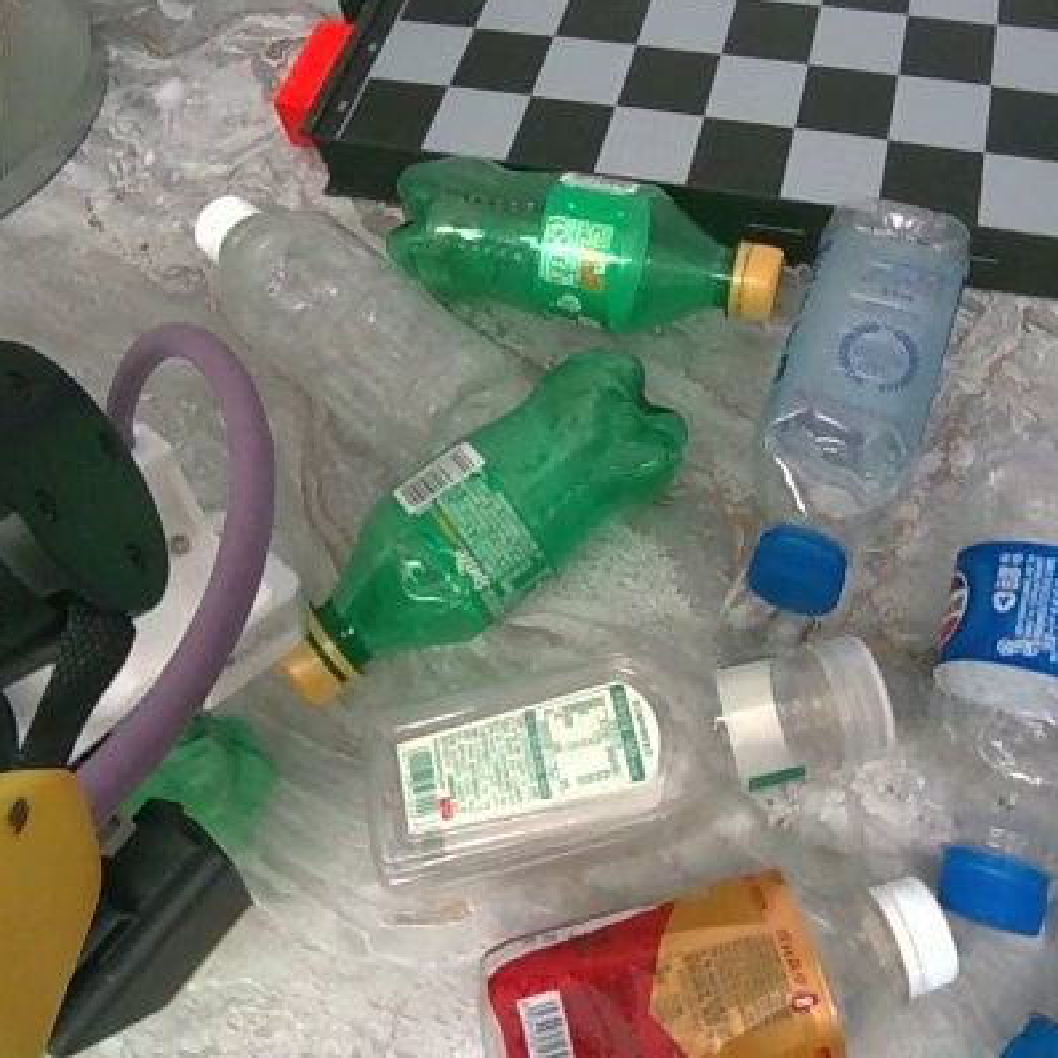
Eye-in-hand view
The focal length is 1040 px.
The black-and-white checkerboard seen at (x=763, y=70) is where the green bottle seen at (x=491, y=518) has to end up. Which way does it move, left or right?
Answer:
right
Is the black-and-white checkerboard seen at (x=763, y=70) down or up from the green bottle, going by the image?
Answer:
up
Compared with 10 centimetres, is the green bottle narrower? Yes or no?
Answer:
yes
